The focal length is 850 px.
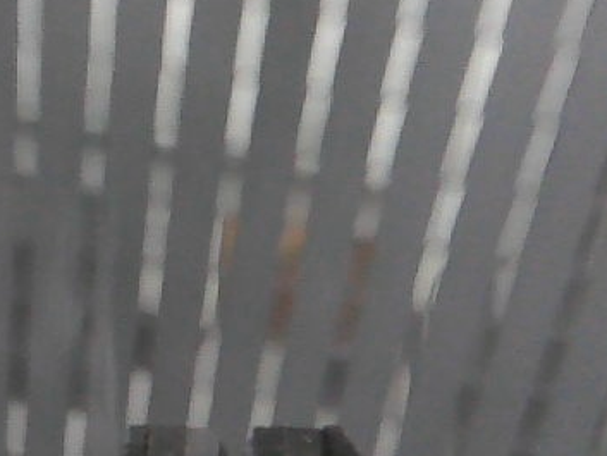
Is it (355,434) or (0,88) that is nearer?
(0,88)

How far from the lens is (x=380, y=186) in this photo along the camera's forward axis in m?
0.187

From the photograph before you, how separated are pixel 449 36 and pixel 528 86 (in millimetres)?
19

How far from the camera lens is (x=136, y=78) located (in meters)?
0.182

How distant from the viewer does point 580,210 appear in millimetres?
186

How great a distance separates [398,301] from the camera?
0.643 feet

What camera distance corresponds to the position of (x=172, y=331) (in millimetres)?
204

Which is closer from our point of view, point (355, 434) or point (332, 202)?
point (332, 202)

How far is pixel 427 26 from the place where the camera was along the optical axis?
0.574 feet

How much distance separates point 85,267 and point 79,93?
0.137 ft

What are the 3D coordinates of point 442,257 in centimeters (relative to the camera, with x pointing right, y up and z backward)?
(3.1, -0.7, -19.2)

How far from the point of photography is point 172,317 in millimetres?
202

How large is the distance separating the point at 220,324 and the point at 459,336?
55 millimetres

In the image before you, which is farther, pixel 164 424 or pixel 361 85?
pixel 164 424

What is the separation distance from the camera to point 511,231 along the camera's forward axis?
0.619ft

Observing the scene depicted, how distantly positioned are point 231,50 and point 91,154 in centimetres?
4.0

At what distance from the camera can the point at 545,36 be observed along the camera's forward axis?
0.175 meters

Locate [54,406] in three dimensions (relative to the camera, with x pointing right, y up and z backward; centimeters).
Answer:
(-6.4, -4.6, -21.4)

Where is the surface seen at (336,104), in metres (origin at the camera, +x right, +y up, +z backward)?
(0.007, 0.026, -0.181)

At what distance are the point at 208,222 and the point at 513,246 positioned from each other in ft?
0.220

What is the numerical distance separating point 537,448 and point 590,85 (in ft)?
0.284
